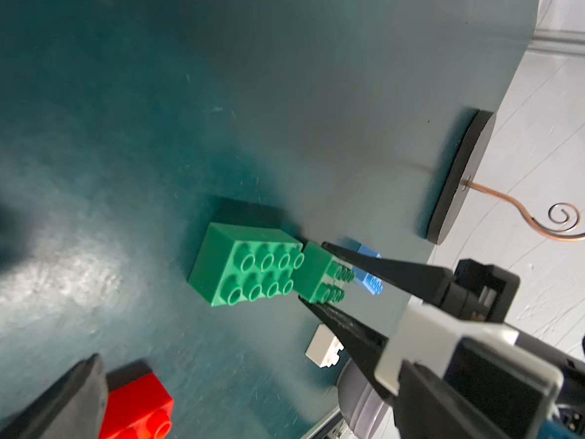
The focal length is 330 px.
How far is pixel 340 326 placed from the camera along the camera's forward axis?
8.39 inches

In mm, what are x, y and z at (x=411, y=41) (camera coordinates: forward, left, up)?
(248, -86, 123)

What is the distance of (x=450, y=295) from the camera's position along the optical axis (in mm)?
196

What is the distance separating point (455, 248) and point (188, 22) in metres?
0.755

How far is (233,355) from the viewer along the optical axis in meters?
0.223

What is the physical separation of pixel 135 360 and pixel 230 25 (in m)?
0.143

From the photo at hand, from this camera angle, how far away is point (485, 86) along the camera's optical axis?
20.03 inches

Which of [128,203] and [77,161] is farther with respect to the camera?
[128,203]

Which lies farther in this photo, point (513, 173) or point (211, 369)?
point (513, 173)

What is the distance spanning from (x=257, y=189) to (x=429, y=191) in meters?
0.378

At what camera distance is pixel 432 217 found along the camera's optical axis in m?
0.569

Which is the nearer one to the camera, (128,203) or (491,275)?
(128,203)

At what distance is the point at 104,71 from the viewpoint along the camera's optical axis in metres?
0.090

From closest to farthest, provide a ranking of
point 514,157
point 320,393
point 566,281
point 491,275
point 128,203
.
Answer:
point 128,203 < point 491,275 < point 320,393 < point 566,281 < point 514,157

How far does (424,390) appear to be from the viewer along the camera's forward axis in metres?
0.089

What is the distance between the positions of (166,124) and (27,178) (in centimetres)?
4.7

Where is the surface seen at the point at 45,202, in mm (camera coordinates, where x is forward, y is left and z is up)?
(91, 75, 5)

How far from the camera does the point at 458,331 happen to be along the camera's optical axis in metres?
0.160

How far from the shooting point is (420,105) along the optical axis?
1.052ft

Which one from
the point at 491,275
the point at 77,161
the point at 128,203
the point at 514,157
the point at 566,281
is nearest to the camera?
the point at 77,161

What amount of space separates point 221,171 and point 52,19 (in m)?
0.081

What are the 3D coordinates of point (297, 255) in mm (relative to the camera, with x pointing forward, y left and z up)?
(191, -2, -19)

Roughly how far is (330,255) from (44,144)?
0.159m
